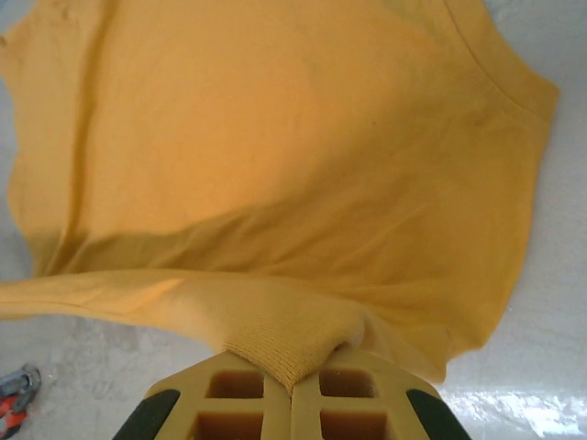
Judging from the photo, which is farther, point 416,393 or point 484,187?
point 484,187

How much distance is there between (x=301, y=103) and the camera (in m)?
0.263

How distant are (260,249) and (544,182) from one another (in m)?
0.182

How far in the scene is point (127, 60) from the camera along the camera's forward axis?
37.6 centimetres

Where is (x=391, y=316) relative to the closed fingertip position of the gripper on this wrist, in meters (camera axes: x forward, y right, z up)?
(0.123, 0.059, -0.026)

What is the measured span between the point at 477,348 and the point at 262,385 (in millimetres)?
179

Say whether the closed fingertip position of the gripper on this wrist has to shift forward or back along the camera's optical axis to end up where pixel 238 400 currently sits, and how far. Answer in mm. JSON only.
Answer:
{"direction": "back", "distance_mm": 33}

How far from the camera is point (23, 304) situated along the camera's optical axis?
1.108 feet

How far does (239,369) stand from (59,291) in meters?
0.310

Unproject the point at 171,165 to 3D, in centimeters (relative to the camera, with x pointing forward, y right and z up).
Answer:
(34.1, -11.3, 5.0)

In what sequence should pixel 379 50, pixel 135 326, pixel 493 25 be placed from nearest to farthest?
pixel 493 25
pixel 379 50
pixel 135 326

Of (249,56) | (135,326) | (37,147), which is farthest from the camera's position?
(37,147)

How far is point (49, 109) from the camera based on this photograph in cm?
47.2

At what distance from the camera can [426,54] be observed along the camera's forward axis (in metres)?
0.214

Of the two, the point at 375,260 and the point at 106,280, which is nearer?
the point at 375,260

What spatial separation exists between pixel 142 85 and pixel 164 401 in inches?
14.53

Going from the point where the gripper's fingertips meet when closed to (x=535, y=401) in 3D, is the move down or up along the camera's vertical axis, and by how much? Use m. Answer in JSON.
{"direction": "down", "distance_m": 0.064}

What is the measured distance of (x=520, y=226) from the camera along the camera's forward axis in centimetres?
19.1

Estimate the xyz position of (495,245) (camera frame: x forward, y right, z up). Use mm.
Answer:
(196, 111, -15)

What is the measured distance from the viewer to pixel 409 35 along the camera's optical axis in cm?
22.0

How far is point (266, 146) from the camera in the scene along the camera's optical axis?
27.8 centimetres

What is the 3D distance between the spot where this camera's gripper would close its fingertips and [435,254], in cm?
14.2

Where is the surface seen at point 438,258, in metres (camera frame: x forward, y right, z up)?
(0.208, 0.085, -0.024)

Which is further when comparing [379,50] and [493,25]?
[379,50]

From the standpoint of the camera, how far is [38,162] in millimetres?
494

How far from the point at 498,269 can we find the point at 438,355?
5.8cm
